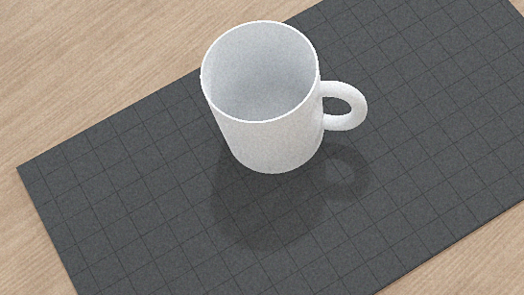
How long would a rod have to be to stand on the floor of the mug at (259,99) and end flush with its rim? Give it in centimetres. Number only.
7.4
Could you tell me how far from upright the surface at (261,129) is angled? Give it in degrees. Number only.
1
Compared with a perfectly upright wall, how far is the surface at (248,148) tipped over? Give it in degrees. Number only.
2
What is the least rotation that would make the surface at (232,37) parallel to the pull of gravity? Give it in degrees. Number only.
1
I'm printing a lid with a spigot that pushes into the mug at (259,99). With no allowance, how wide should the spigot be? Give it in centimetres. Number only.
6.9
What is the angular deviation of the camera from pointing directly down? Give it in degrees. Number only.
27
